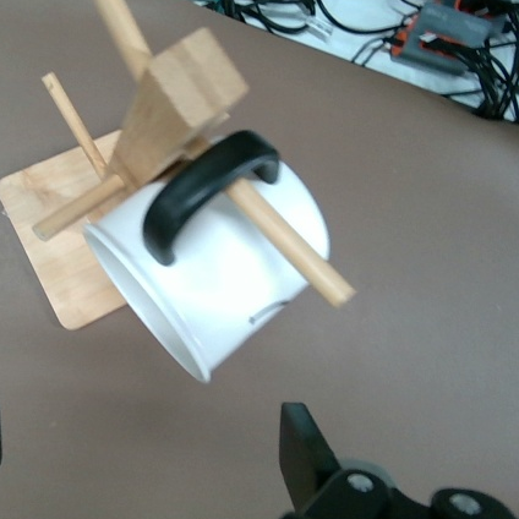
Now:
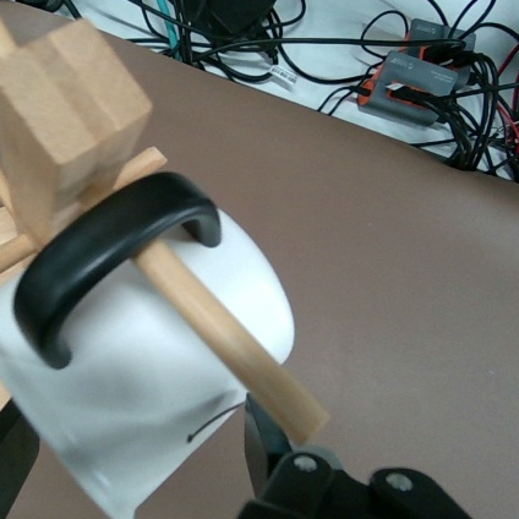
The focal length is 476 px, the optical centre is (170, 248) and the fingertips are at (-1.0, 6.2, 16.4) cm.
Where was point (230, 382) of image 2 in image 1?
[286, 280]
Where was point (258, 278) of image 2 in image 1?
[305, 207]
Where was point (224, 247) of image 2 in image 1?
[282, 184]
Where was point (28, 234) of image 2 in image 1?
[122, 174]
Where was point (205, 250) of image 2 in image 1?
[267, 186]
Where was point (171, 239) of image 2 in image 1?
[248, 177]
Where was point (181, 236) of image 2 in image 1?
[252, 176]
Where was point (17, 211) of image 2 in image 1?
[119, 156]
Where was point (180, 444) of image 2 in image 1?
[246, 324]
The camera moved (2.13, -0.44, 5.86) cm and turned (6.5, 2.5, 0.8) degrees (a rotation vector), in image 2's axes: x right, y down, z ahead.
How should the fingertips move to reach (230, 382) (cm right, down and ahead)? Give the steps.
In image 1: (286, 280)
Lens distortion: small
Corrected for the turn = (286, 280) rotated by (-6.5, -2.5, -0.8) degrees = (266, 333)
Disparity in y = 333 - 382 = -49 px
Pixels from centre = 333 - 248 = 85 px
Depth = (focal length * move down - pixels from centre * move ahead) / disparity = (476 * (-0.44) - 85 * 5.86) / (-49) = (-209.44 - 498.1) / (-49) = -707.54 / (-49) = 14.4 cm
Right of the camera = (x - centre x) * depth / focal length = (230 - 170) * 14.4 / 476 = 1.8 cm
Down from the camera = (y - centre y) * depth / focal length = (382 - 248) * 14.4 / 476 = 4.1 cm
From the fingertips = (right, down, depth) - fingertips = (1.8, 4.1, 14.4) - (-1.0, 6.2, 16.4) = (2.8, -2.1, -2.0) cm
If I closed now, would that point be between the fingertips? no
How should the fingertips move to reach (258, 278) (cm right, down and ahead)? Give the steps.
In image 1: (305, 207)
Lens distortion: small
Corrected for the turn = (305, 207) rotated by (-6.5, -2.5, -0.8) degrees = (282, 260)
Disparity in x = 282 - 258 = 24 px
Pixels from centre = 282 - 170 = 112 px
Depth = (focal length * move right - pixels from centre * move ahead) / disparity = (476 * 2.13 - 112 * 5.86) / 24 = (1013.88 - 656.32) / 24 = 357.56 / 24 = 14.9 cm
Right of the camera = (x - centre x) * depth / focal length = (258 - 170) * 14.9 / 476 = 2.8 cm
Down from the camera = (y - centre y) * depth / focal length = (278 - 248) * 14.9 / 476 = 0.9 cm
From the fingertips = (right, down, depth) - fingertips = (2.8, 0.9, 14.9) - (-1.0, 6.2, 16.4) = (3.8, -5.3, -1.5) cm
If I closed now, would that point be between the fingertips? no
